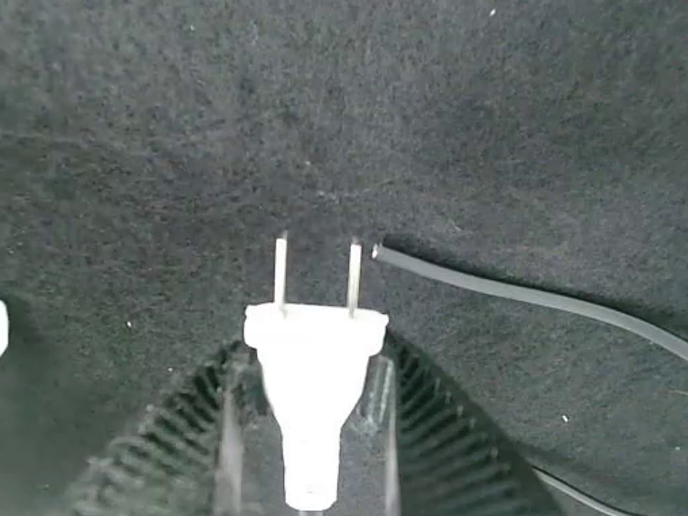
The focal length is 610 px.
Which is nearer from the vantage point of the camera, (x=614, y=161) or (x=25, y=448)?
(x=614, y=161)

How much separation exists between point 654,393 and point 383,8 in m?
0.145

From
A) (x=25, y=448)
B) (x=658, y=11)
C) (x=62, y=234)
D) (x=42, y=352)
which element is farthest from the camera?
(x=25, y=448)

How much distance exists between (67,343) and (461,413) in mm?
141

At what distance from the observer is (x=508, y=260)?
17.0 centimetres

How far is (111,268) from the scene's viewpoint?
179 mm

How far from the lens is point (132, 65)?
0.146 meters

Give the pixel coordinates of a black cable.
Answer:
[561, 302]

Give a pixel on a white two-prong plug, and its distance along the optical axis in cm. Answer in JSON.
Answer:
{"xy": [316, 339], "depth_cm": 11.7}

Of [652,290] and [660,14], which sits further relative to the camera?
[652,290]

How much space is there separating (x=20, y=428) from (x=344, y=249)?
139 mm

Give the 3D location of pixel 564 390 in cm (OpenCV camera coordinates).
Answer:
(7.0, 4.2, 19.6)

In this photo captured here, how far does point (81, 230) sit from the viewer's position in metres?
0.172

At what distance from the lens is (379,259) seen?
0.562ft

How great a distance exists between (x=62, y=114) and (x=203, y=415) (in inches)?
3.61

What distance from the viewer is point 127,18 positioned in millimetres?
140

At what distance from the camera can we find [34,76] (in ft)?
0.488

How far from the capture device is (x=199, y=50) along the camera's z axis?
144 mm

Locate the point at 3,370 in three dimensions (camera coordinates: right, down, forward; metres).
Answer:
(-0.112, 0.037, 0.203)
